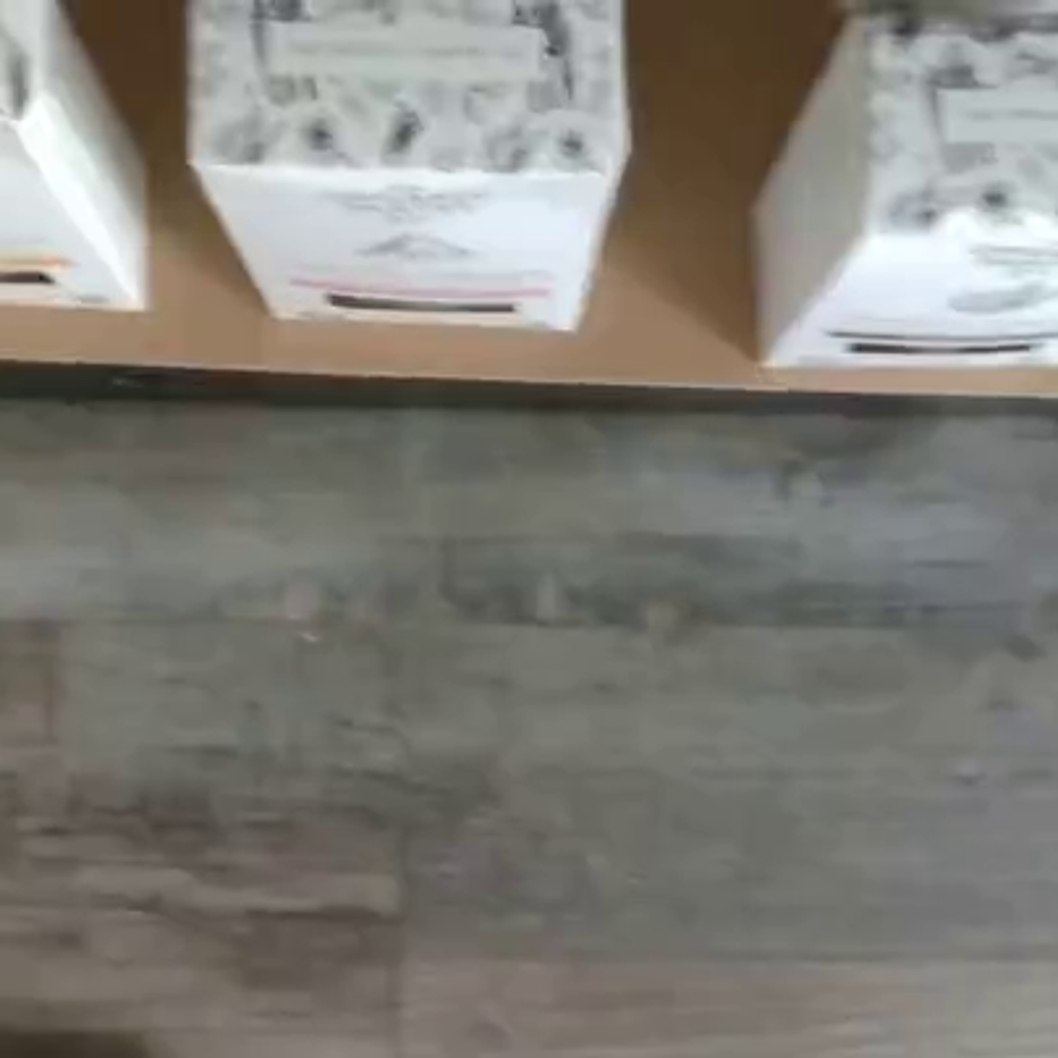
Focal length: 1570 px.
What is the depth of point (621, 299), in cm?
63.1
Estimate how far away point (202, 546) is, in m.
0.69
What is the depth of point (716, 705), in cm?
69.0
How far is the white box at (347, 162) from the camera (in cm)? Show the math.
Actual span: about 12.0 cm
Endpoints: (195, 162), (624, 162)
Span in pixels = 624 - 195 = 429 px
Distance = focal length * actual span / span in pixels = 1570 * 12.0 / 429 = 43.9 cm
